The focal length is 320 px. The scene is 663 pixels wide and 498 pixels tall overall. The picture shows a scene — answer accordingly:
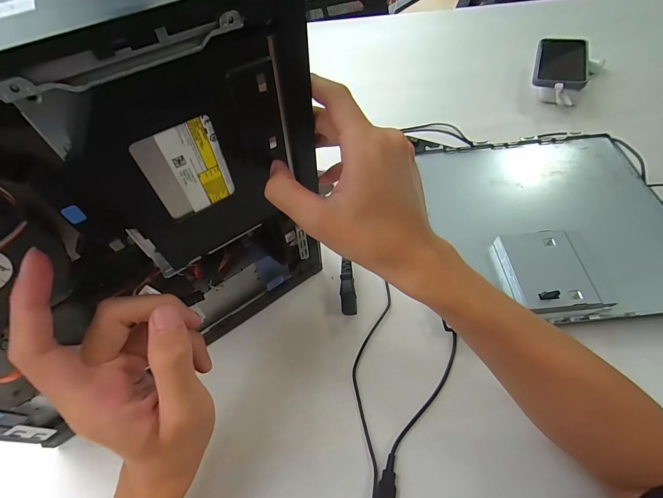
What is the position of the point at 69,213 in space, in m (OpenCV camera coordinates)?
(-0.149, -0.020, 0.183)

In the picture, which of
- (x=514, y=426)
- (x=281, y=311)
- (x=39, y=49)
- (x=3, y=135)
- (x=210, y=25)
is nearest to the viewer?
(x=39, y=49)

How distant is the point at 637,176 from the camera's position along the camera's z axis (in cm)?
42.6

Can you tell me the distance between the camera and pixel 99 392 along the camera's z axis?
16.8 centimetres

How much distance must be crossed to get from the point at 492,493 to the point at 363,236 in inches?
10.01

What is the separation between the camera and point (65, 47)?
0.133 metres

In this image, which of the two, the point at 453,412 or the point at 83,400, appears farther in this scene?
the point at 453,412

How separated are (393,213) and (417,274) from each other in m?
0.044

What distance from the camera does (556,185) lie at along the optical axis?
43.1 cm

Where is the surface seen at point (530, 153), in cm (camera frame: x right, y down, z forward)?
(28.5, -13.7, 46.2)

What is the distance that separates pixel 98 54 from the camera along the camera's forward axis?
14.0cm

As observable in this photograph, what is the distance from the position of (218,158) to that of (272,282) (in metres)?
0.173

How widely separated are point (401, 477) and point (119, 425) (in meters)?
0.232

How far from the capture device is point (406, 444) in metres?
0.293

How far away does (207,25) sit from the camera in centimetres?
15.8

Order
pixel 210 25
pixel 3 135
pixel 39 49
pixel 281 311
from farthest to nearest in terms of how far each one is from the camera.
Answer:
pixel 281 311
pixel 3 135
pixel 210 25
pixel 39 49

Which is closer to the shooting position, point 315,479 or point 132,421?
point 132,421

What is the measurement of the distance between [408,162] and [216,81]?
0.123 meters

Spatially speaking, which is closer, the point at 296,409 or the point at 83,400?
the point at 83,400

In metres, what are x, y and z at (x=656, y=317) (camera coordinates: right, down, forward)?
(0.346, 0.073, 0.342)

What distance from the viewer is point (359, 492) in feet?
0.900

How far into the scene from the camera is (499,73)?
621 millimetres

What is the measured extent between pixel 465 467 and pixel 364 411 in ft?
0.319
